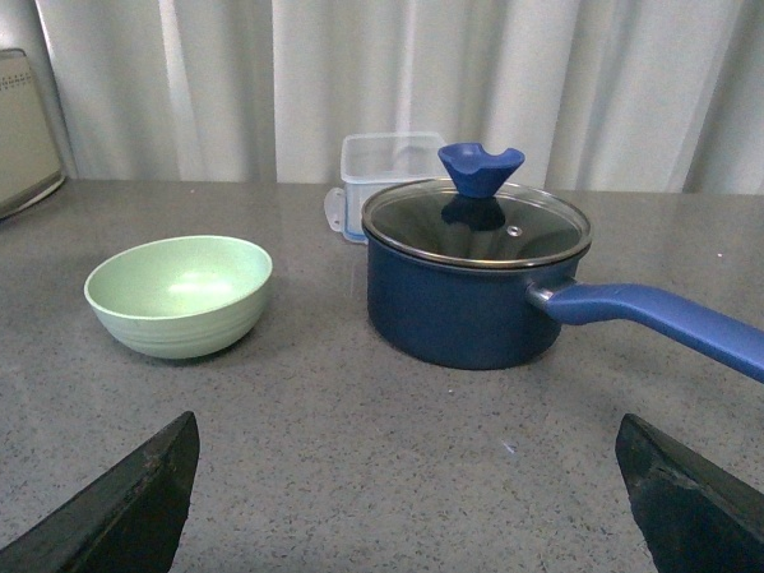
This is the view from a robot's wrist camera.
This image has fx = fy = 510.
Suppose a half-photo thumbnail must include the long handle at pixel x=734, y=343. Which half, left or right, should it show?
right
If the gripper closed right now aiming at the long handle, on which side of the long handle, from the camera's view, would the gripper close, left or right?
left
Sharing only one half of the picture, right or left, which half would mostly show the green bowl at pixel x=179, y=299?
left
